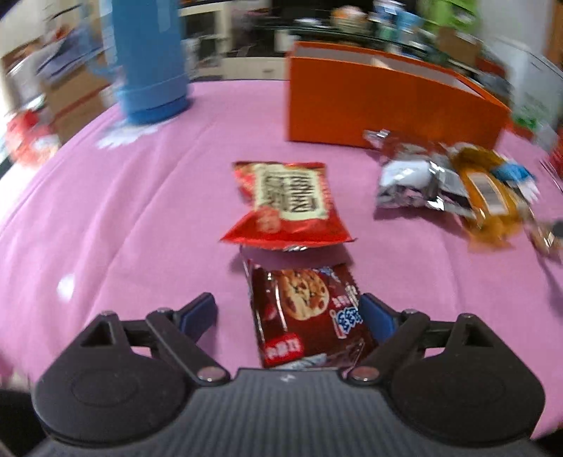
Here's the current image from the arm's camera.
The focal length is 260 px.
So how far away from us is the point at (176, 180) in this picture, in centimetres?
23.5

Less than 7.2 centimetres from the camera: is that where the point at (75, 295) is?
no

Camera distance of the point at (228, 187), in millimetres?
229

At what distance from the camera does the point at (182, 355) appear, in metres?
0.066

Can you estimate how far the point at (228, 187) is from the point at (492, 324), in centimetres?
24.9

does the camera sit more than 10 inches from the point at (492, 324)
no

